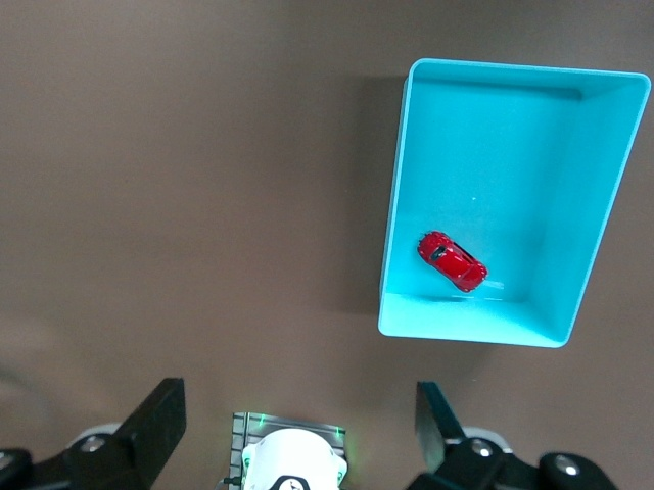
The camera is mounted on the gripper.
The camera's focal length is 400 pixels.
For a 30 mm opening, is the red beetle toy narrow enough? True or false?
false

